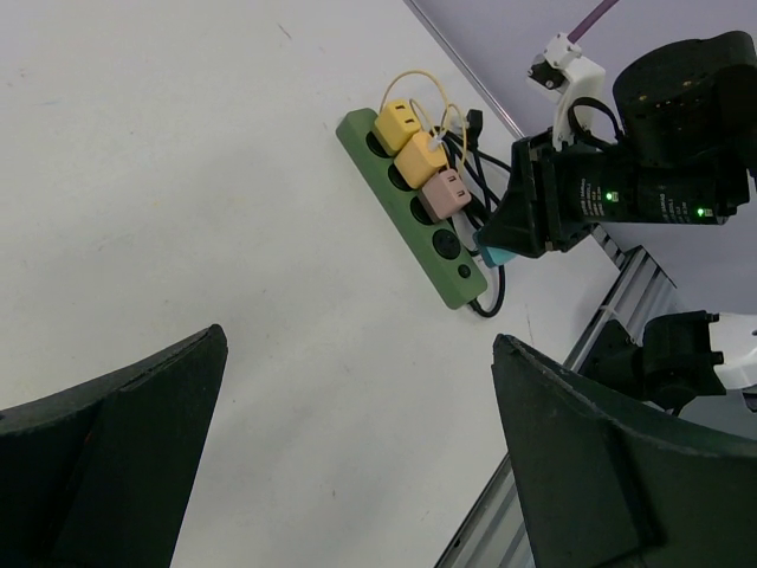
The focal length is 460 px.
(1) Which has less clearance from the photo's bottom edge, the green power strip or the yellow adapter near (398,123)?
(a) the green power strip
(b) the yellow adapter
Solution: (a) the green power strip
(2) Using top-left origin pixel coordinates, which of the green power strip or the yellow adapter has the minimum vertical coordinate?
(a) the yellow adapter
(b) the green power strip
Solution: (a) the yellow adapter
